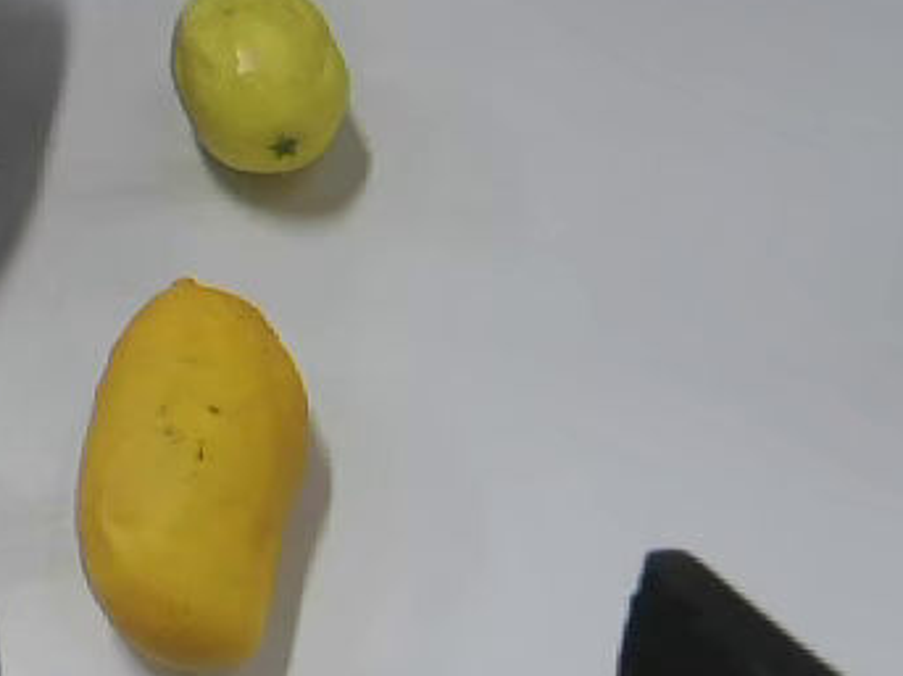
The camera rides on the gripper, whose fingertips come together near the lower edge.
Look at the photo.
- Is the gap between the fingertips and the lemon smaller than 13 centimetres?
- No.
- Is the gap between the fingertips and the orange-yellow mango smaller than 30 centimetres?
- Yes.
